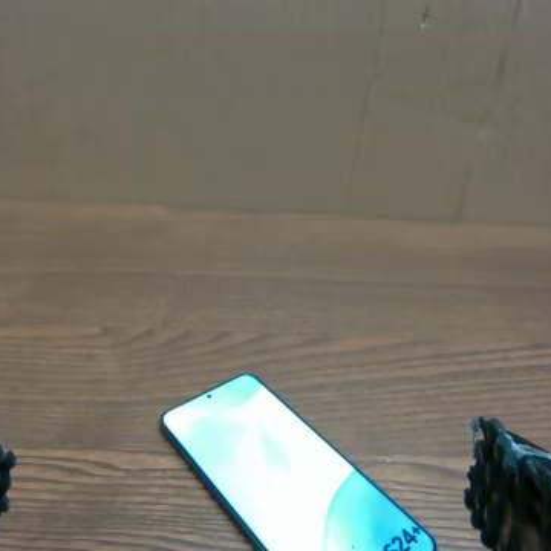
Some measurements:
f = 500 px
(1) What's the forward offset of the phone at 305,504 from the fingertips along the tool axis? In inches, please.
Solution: 4.4 inches.
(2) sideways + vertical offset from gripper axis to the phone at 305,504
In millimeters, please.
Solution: Right 33 millimeters and down 152 millimeters.
